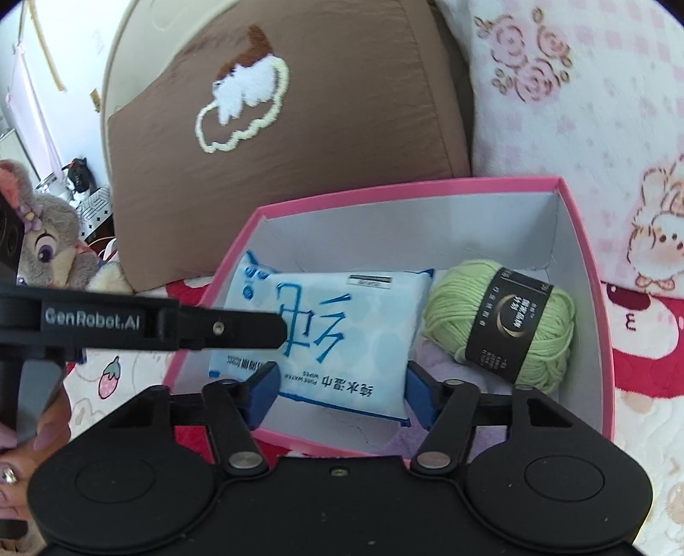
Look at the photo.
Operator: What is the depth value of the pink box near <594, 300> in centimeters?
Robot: The pink box near <594, 300> sits 13.2 centimetres from the camera.
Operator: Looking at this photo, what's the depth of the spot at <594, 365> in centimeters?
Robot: The distance from the camera to the spot at <594, 365> comes out to 12.3 centimetres.
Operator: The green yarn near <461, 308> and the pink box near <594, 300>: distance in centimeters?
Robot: A string stretched from the green yarn near <461, 308> to the pink box near <594, 300> would measure 8.9 centimetres.
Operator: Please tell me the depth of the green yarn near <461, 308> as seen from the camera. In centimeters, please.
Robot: The green yarn near <461, 308> has a depth from the camera of 19.9 centimetres.
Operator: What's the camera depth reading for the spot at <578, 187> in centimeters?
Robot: The spot at <578, 187> lies at roughly 18.5 centimetres from the camera.
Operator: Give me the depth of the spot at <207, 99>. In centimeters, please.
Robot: The spot at <207, 99> has a depth from the camera of 28.5 centimetres.
